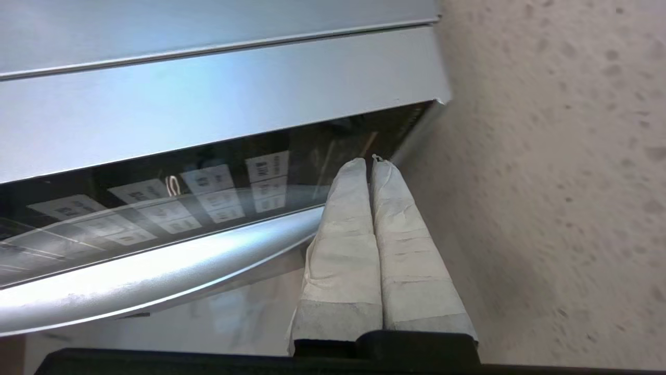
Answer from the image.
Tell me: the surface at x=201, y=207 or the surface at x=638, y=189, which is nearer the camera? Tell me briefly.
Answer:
Looks like the surface at x=638, y=189.
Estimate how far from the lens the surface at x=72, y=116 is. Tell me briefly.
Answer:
3.6 inches.
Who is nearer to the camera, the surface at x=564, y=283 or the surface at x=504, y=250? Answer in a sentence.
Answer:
The surface at x=564, y=283 is closer.
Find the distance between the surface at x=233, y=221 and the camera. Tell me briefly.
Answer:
Approximately 6.8 inches.
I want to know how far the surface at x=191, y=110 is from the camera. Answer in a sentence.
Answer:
I'd say 3.9 inches.
